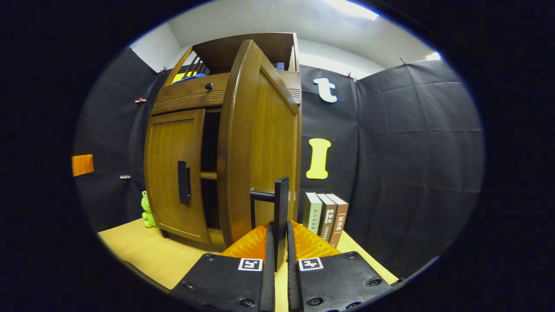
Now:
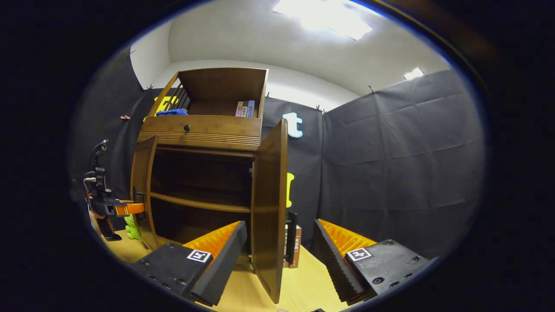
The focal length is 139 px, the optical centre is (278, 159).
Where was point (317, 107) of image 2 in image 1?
[348, 75]
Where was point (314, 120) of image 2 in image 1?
[347, 86]
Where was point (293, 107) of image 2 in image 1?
[324, 73]
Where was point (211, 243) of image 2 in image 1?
on the gripper
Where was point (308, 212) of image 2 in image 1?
[345, 184]
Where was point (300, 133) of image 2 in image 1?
[334, 98]
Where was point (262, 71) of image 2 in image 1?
[289, 34]
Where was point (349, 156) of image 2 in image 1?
[389, 125]
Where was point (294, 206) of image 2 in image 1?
[330, 176]
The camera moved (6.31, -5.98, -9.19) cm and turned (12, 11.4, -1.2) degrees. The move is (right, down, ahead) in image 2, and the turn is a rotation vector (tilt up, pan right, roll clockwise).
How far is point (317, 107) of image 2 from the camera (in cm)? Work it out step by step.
In image 1: (348, 75)
Lens distortion: too large to triangulate
Estimated depth ≈ 148.0 cm
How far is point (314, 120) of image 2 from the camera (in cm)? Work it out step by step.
In image 1: (347, 86)
Lens distortion: too large to triangulate
Estimated depth ≈ 139.1 cm
